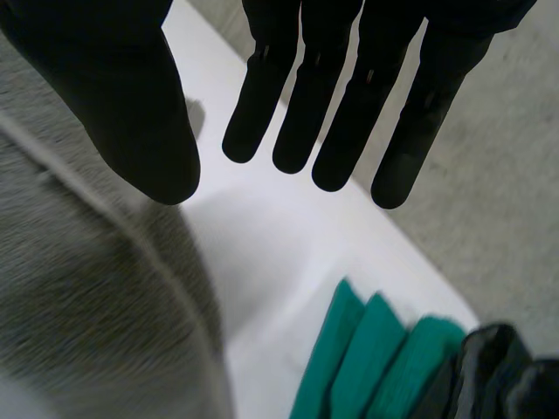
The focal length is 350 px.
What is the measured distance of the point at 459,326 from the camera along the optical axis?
34.5cm

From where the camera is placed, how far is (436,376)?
0.25m

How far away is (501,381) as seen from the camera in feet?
0.78

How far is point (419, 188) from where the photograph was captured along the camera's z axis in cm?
53.9

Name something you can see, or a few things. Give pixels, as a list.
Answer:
- towel [97, 297]
